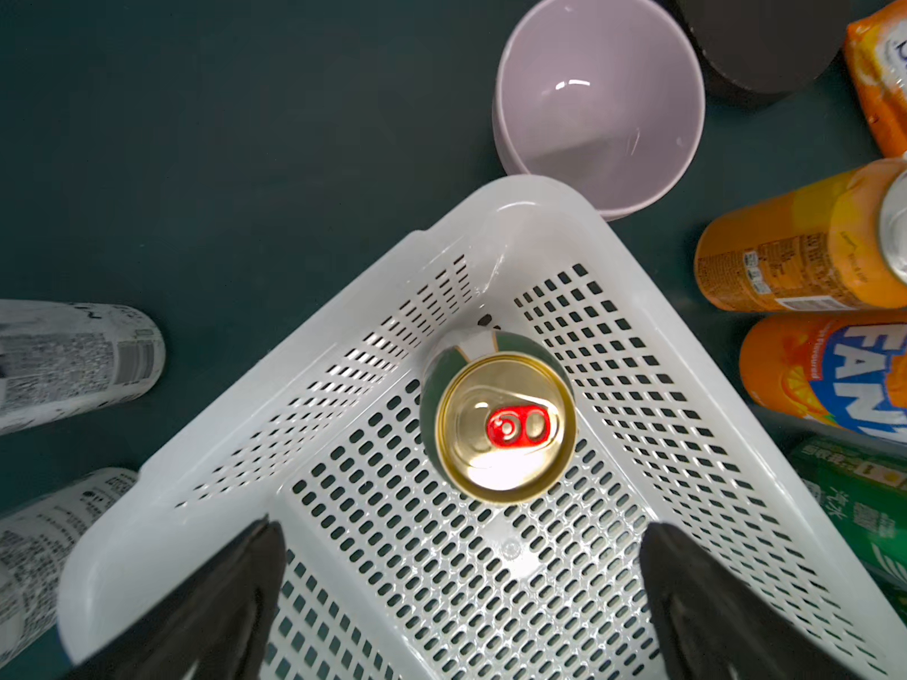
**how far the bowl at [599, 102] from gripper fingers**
237 millimeters

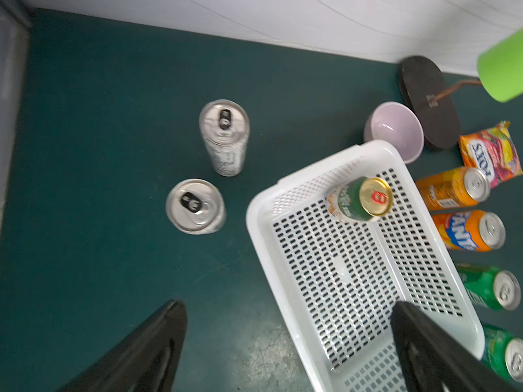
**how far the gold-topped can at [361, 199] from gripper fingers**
235 millimeters

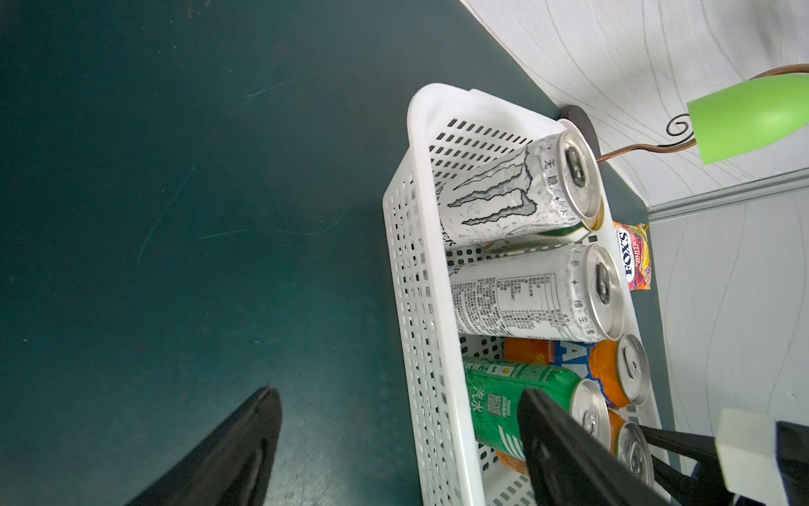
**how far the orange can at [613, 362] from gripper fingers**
219 millimeters

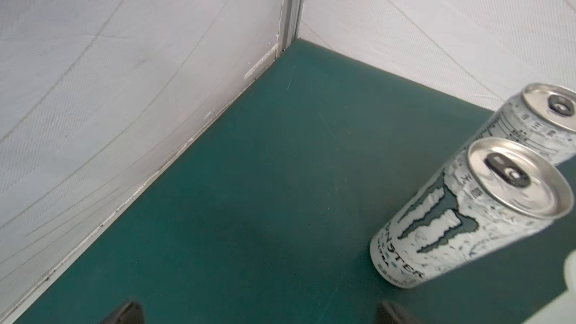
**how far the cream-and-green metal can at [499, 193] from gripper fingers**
146 millimeters

